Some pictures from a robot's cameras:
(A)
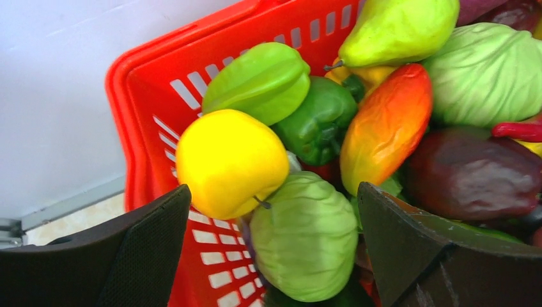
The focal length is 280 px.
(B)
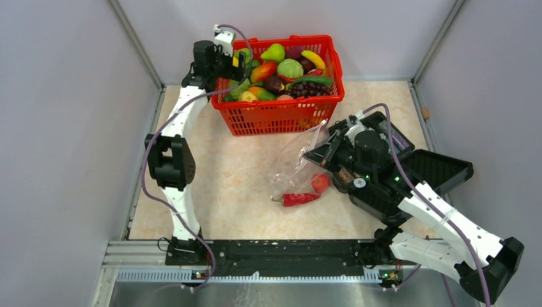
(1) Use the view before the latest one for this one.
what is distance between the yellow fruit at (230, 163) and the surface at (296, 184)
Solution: 57 mm.
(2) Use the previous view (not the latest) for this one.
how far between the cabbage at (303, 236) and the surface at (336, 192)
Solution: 46 mm.
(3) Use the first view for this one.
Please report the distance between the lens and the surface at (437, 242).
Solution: 76 mm.
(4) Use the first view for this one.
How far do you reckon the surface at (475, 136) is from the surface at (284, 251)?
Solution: 160 mm.
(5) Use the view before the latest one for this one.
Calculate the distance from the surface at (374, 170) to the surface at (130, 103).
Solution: 175 mm.
